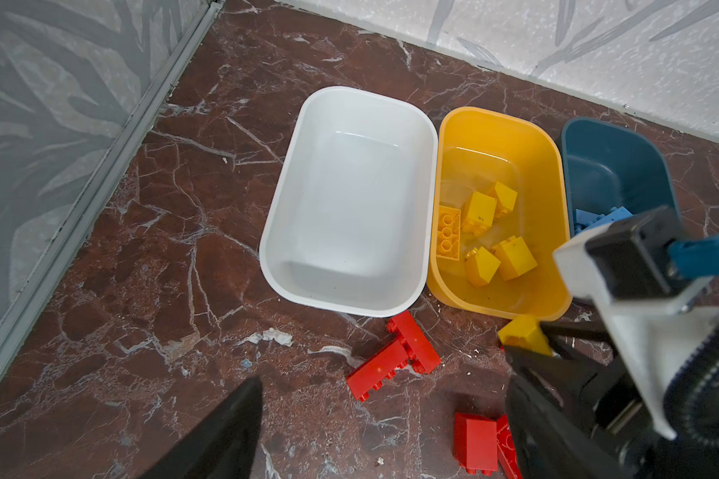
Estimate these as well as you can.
**Question:** Before grasping the white tub near (x=353, y=93), what lateral and vertical alignment move is needed in cm? Positive means right and up.
**Answer:** [-3.2, +7.9]

**Question:** How much more must the gripper move forward for its fingers to be level with the white tub near (x=353, y=93) in cm?
**Answer:** 31.8

